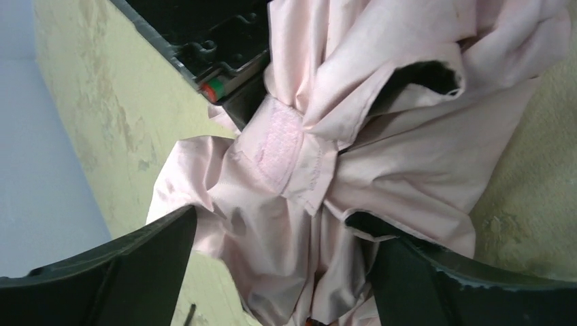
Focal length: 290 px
Work out how far the pink fabric at (271, 183) is from the camera's viewpoint. Roughly is fine.
11 cm
